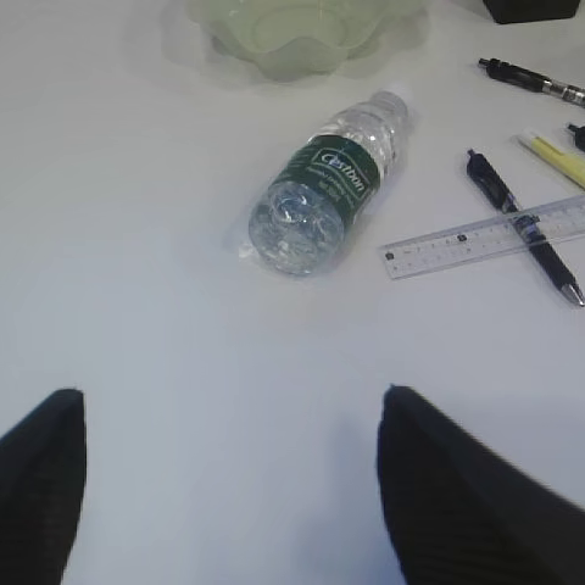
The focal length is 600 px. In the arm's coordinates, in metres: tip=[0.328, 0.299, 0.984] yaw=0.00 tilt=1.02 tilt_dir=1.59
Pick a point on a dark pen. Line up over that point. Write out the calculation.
Dark pen: at (523, 227)
Going straight down, the gripper lands: below the picture
Offset right in the picture ≈ 0.196 m
Offset up in the picture ≈ 0.229 m
Picture right, in the arm's axes = (cos(yaw), sin(yaw)) = (cos(0.00), sin(0.00)) = (1.000, 0.000)
Picture up, in the arm's axes = (-sin(yaw), cos(yaw)) = (0.000, 1.000)
Move = offset right * picture right + offset up * picture up = 0.196 * (1.000, 0.000) + 0.229 * (0.000, 1.000) = (0.196, 0.229) m
Target = tip + move = (0.328, 0.299) + (0.196, 0.229) = (0.524, 0.528) m
Length of the move = sqrt(0.196^2 + 0.229^2) = 0.301 m
Lined up before the move (within 0.02 m)? 0.301 >= 0.02, so no
